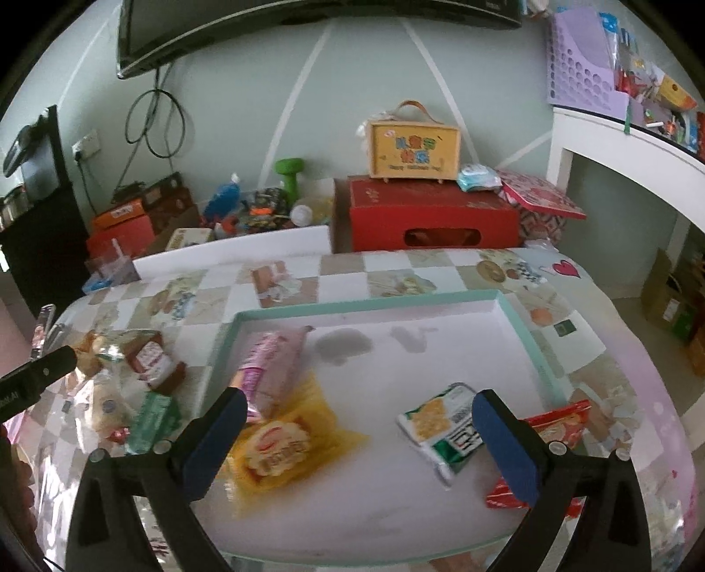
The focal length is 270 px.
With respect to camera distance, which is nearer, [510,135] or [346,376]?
[346,376]

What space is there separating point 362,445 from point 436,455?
6.1 centimetres

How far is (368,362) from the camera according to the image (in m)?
0.251

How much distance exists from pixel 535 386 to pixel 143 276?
64.5cm

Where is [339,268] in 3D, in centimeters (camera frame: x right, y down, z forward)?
(-2.5, -5.8, 36.5)

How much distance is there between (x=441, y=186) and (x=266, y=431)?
575mm

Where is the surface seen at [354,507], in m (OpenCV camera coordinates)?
(-0.002, 0.137, 0.153)

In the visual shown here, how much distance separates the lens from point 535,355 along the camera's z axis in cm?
21.1

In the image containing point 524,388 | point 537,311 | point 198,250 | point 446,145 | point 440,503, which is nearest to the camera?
point 440,503

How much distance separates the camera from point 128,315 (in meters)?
0.319

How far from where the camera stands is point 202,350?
0.274 m

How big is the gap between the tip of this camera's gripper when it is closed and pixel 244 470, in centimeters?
9.2

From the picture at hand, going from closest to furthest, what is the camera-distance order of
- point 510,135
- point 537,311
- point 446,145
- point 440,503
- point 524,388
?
point 440,503, point 524,388, point 537,311, point 446,145, point 510,135

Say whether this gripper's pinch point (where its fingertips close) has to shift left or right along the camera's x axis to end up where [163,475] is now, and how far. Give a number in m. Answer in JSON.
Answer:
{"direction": "left", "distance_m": 0.053}

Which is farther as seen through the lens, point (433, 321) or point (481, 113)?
point (481, 113)

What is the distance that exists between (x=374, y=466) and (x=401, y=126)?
22.97 inches

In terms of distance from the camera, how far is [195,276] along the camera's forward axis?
0.373 metres

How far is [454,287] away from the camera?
32.8cm

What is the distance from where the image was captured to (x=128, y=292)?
356mm

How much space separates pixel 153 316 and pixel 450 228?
0.515m

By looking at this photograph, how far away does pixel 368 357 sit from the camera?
25.6 centimetres

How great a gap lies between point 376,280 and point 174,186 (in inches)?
25.25

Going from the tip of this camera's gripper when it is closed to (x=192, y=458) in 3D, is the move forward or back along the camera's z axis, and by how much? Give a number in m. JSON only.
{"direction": "back", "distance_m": 0.070}

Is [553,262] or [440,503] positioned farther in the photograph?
[553,262]

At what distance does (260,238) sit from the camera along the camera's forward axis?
1.321ft

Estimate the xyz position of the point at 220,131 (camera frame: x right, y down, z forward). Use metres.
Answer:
(-0.349, -0.460, 0.519)

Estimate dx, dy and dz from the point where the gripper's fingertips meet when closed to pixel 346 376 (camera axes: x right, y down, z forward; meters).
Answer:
(-0.011, 0.023, 0.111)
